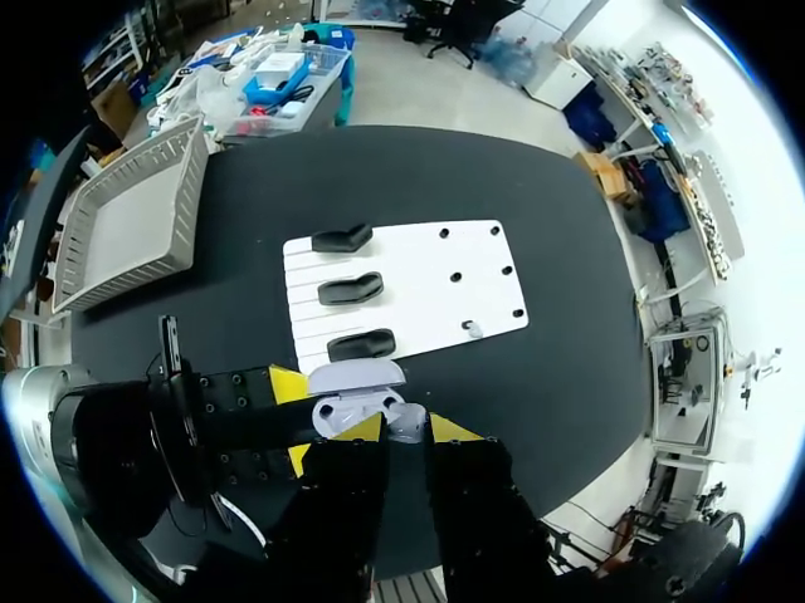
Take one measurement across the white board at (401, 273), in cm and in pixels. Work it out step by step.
Physical size ≈ 16.0 cm
Endpoints: (393, 226), (415, 353)
Size in the image = √((415 − 393)² + (353 − 226)²) = 129 px
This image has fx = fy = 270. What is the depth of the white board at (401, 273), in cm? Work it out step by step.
Depth = focal length × physical size / size in the image = 270 × 16.0 / 129 = 33.5 cm
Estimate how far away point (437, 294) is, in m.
0.320
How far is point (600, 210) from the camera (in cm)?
46.0
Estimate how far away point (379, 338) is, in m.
0.263
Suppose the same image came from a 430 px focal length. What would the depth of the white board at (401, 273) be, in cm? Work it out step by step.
Depth = focal length × physical size / size in the image = 430 × 16.0 / 129 = 53.3 cm
